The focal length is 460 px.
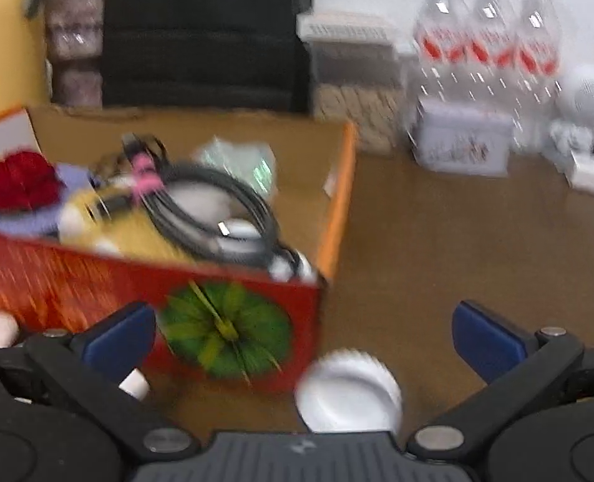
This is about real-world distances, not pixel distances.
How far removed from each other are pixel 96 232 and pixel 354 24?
0.323 m

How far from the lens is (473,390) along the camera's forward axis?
0.712 feet

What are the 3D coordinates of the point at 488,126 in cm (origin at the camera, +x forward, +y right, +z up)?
(45.7, 20.5, 11.9)

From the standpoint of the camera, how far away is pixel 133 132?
0.401 m

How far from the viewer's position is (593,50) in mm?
500

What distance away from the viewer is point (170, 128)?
1.289 ft

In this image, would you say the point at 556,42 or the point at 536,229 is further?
the point at 556,42

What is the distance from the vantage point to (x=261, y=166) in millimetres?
331

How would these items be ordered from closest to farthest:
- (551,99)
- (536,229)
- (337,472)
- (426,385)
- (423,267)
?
(337,472) < (426,385) < (423,267) < (536,229) < (551,99)

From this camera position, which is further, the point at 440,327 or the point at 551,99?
the point at 551,99

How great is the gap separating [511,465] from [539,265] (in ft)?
1.016

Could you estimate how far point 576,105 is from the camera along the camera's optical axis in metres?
0.485

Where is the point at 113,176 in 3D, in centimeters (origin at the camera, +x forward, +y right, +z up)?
(25.7, -10.8, 3.6)

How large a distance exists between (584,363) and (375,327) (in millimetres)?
183

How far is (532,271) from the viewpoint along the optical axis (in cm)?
31.2

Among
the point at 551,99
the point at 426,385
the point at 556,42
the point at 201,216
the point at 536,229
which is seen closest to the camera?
the point at 426,385

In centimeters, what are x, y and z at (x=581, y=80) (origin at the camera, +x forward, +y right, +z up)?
(47.0, 35.1, 18.9)

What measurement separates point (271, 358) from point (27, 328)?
0.451 ft

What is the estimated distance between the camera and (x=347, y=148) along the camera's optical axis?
0.302m

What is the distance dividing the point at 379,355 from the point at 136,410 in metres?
0.190

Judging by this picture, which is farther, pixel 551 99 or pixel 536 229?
pixel 551 99

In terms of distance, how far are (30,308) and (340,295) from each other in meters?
0.180

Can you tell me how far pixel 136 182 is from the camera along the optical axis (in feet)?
0.825
